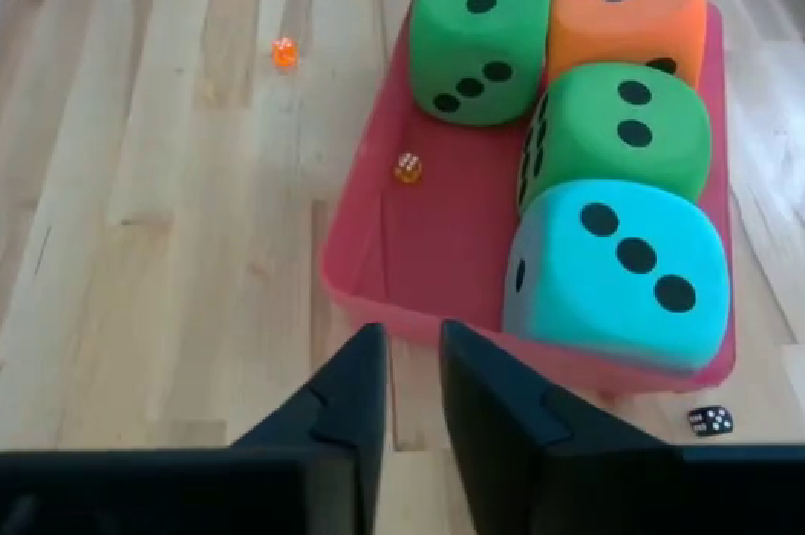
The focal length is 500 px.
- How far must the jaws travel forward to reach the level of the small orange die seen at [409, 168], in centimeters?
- Roughly 22.3 centimeters.
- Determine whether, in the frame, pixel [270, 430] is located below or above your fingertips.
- Pixel [270, 430] appears below the fingertips in the frame.
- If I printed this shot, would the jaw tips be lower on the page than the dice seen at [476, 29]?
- Yes.
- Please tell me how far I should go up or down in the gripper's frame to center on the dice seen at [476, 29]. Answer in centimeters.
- It's 8.1 centimeters up.
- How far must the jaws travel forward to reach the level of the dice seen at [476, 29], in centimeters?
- Roughly 20.5 centimeters.
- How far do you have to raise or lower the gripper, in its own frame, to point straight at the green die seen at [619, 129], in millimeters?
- It's 33 millimeters up.
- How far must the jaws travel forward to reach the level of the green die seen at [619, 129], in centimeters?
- Roughly 15.5 centimeters.
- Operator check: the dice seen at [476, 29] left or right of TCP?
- Right for the dice seen at [476, 29].
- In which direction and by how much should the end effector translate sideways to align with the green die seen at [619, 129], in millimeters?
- It's 109 millimeters to the right.
